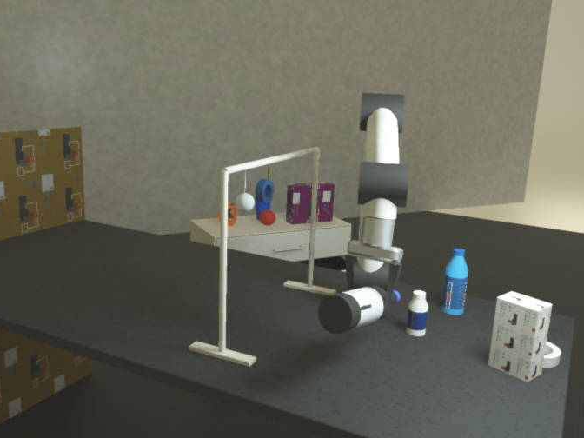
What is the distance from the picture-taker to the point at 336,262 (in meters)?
2.71

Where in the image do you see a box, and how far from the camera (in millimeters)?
(520, 335), 1253 millimeters

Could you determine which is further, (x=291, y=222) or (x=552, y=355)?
(x=291, y=222)

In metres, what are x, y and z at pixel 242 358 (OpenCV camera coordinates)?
(-0.108, 0.308, 1.286)

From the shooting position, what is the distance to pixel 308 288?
5.674ft

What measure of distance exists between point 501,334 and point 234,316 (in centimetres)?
66.4

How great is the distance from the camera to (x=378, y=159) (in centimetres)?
124.6

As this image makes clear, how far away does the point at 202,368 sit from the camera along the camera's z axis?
4.141 ft

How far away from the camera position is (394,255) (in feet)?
3.96

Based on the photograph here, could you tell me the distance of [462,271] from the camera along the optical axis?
1577 mm

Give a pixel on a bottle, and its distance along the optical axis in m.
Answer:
(417,315), 1.448 m

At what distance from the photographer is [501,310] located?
1.28m

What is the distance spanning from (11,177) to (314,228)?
116.7cm

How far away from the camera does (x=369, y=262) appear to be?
60.31 inches

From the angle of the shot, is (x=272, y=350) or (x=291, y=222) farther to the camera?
(x=291, y=222)

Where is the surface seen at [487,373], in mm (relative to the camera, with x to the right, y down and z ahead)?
(434, 343, 1288)

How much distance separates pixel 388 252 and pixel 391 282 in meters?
0.07

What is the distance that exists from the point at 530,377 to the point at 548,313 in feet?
0.48
